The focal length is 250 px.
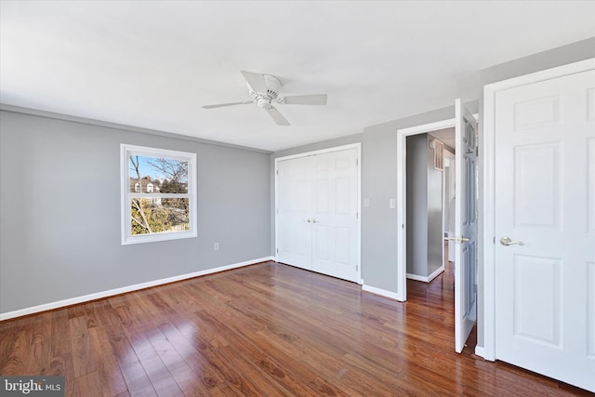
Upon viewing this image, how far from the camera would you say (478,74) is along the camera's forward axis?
2.04 metres

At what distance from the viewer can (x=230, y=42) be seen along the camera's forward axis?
1.62 metres

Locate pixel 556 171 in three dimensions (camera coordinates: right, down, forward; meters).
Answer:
(1.76, -0.18, 1.70)

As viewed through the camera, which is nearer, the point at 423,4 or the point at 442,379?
the point at 423,4

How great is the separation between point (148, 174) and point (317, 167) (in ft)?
8.82

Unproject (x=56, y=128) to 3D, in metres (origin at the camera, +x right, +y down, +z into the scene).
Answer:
(-2.88, -0.83, 3.00)

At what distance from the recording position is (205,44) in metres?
1.64

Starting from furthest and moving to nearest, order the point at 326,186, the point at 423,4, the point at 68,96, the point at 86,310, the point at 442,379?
the point at 326,186
the point at 86,310
the point at 68,96
the point at 442,379
the point at 423,4

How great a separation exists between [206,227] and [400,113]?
11.3 feet

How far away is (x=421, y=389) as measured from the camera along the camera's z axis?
5.55 ft

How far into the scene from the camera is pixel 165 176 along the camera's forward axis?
3930 mm

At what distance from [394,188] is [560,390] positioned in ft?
7.06

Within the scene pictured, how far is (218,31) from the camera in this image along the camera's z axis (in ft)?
4.97

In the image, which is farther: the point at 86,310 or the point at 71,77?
the point at 86,310

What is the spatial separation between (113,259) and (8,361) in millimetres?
1478

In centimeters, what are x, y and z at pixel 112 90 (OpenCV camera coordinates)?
(-172, -100, 233)

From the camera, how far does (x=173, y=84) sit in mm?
2209

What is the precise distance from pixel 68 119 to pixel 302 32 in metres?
3.16

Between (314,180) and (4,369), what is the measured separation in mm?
3966

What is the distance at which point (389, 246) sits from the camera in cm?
329

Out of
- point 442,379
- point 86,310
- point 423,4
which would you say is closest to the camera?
point 423,4

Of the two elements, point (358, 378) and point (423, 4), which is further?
point (358, 378)

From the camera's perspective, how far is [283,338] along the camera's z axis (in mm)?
2318
